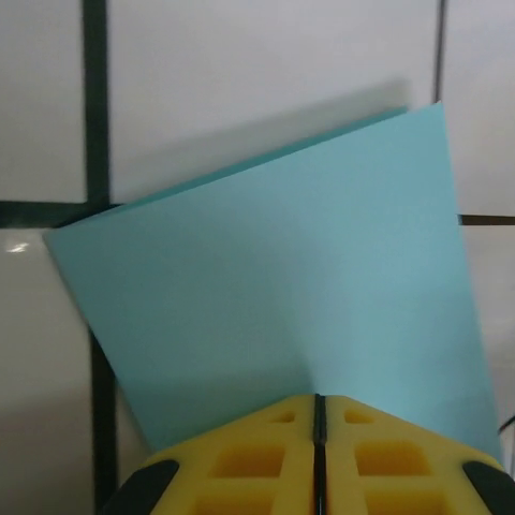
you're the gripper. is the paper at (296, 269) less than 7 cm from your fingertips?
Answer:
Yes
